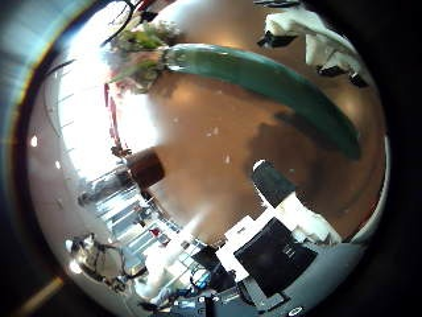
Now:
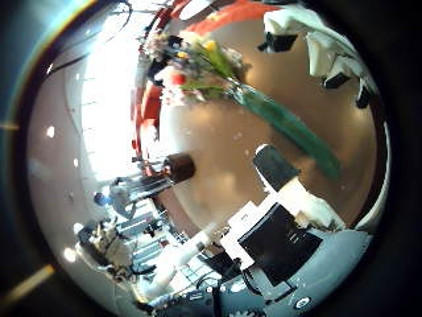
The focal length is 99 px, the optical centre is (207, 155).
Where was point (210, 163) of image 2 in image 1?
[180, 165]
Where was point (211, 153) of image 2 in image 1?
[180, 153]
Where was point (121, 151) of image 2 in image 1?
[101, 143]
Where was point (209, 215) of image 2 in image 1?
[189, 218]
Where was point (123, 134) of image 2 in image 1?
[100, 123]
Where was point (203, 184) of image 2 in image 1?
[177, 187]
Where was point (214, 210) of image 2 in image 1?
[193, 214]
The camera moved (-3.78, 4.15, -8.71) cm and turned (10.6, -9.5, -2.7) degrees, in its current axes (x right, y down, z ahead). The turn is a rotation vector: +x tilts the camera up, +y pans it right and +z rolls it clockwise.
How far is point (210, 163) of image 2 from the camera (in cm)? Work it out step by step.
Same point in image 1: (180, 165)
Lens distortion: small
Corrected for the turn = (180, 165) rotated by (-10.6, 9.5, 2.7) degrees = (196, 183)
Disparity in y = 183 − 163 = 20 px
Pixels from centre = 183 − 155 = 28 px
Depth = (focal length × move down − pixels from centre × move ahead) ÷ disparity = (99 × 4.15 − 28 × (-8.71)) ÷ 20 = (410.85 − (-243.88)) ÷ 20 = 654.73 ÷ 20 = 32.7 cm
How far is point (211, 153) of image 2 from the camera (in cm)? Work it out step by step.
Same point in image 1: (180, 153)
Lens distortion: small
Corrected for the turn = (180, 153) rotated by (-10.6, 9.5, 2.7) degrees = (197, 170)
Disparity in y = 170 − 153 = 17 px
Pixels from centre = 170 − 155 = 15 px
Depth = (focal length × move down − pixels from centre × move ahead) ÷ disparity = (99 × 4.15 − 15 × (-8.71)) ÷ 17 = (410.85 − (-130.65)) ÷ 17 = 541.5 ÷ 17 = 31.9 cm
